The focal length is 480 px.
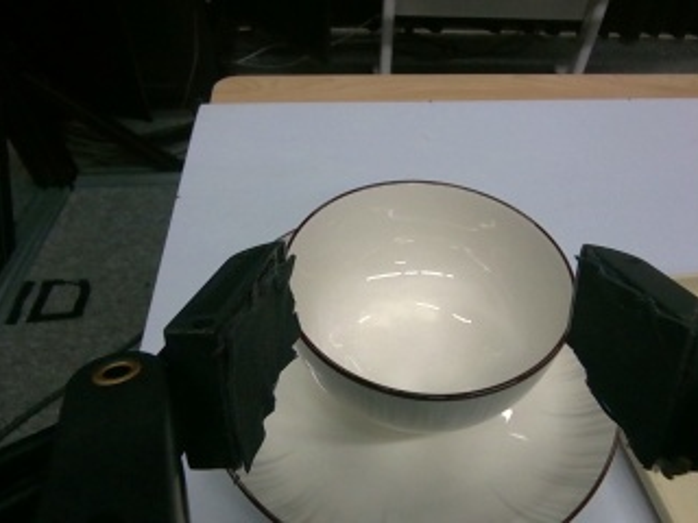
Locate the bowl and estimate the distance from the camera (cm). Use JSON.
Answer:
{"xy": [428, 295], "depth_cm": 24.1}

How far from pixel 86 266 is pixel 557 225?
43.35 inches

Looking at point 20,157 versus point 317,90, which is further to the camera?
point 20,157

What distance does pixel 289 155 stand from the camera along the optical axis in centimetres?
36.0

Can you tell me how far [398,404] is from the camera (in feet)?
0.487

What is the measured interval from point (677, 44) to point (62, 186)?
100.56 inches

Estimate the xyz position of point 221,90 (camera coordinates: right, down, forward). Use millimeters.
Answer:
(-123, -167, 473)

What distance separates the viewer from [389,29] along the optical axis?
63.40 inches

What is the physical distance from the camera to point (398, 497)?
18.3 centimetres

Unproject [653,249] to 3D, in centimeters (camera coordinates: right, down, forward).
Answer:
(19.9, -0.8, 29.3)

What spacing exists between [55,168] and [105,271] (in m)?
0.371

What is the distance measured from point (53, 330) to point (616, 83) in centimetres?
107.9

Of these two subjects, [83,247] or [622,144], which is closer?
[622,144]

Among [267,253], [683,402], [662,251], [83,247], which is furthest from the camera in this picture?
[83,247]

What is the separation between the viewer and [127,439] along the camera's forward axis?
58 mm

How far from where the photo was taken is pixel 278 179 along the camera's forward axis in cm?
33.9

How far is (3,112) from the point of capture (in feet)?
3.767

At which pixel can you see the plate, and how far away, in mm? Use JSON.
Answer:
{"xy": [417, 463], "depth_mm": 193}

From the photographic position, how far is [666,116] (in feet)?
1.360
